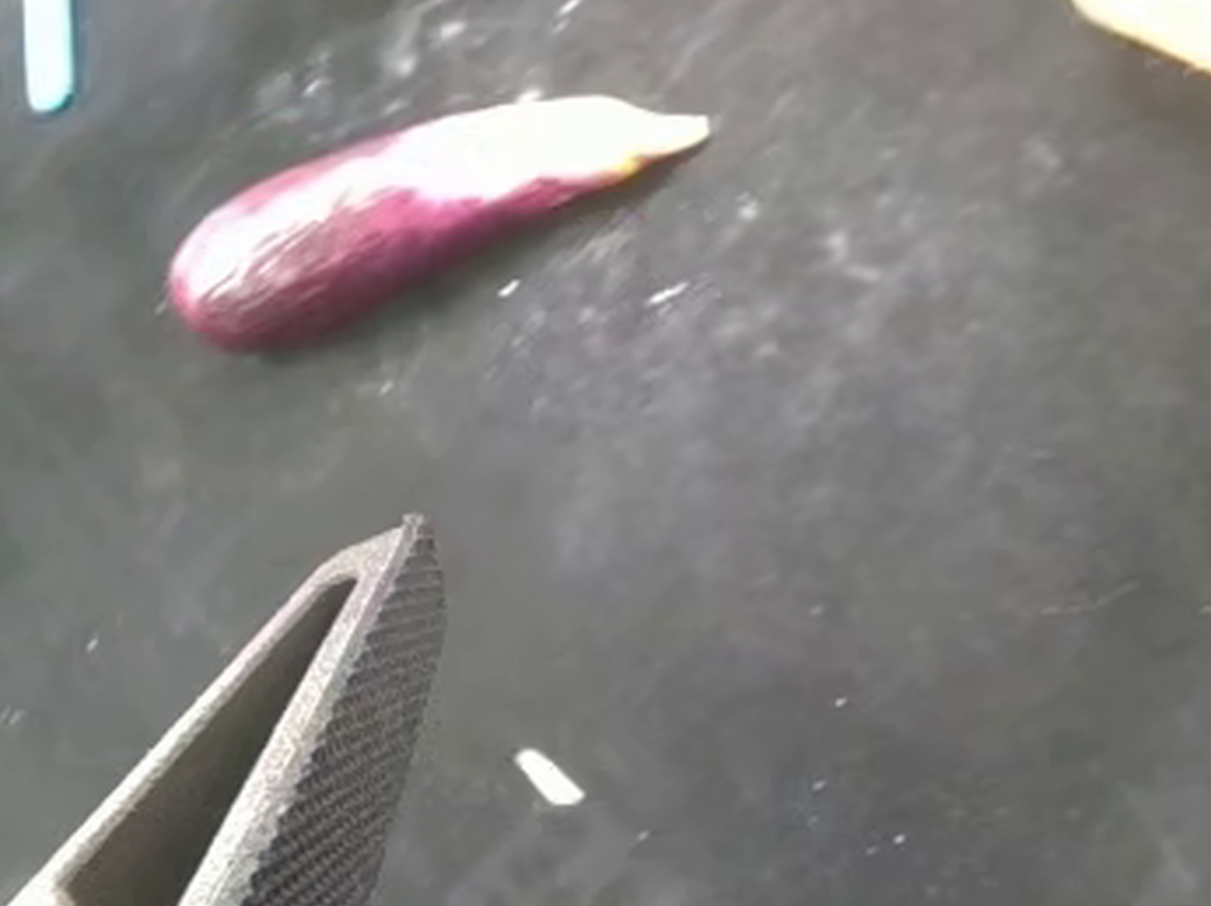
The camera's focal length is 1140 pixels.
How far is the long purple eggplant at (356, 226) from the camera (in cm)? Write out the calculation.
Actual size ≈ 15.1 cm
Edge pixels: (181, 314), (613, 98)
Apparent size = √((613 - 181)² + (314 - 98)²) = 483 px
Depth = focal length × actual size / apparent size = 1140 × 15.1 / 483 = 35.6 cm
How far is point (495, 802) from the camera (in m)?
0.310
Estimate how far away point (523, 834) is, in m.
0.305
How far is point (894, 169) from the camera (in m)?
0.338
